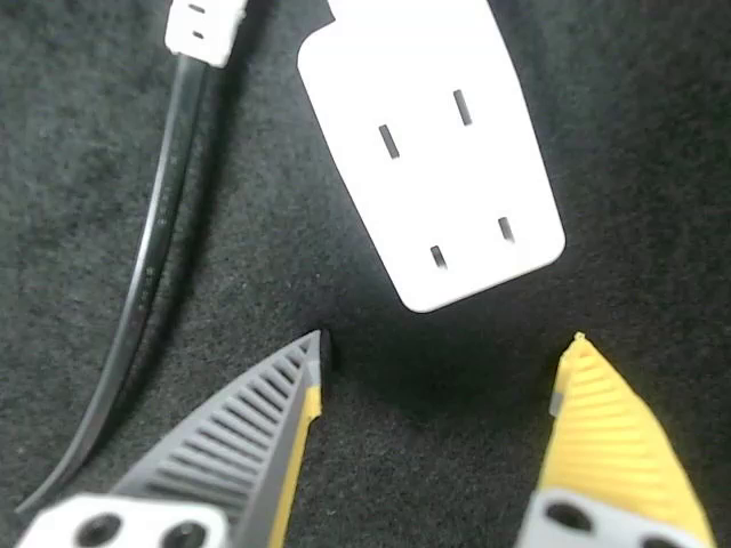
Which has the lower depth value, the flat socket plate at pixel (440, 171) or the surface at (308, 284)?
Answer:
The flat socket plate at pixel (440, 171).
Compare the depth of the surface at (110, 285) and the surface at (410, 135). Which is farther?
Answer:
The surface at (110, 285).
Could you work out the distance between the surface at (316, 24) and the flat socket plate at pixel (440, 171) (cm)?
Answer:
4 cm.
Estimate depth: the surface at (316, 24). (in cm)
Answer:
9 cm.
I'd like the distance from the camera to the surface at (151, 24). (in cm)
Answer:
9 cm.
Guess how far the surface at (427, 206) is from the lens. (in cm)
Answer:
8 cm.
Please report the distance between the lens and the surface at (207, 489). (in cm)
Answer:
8 cm.
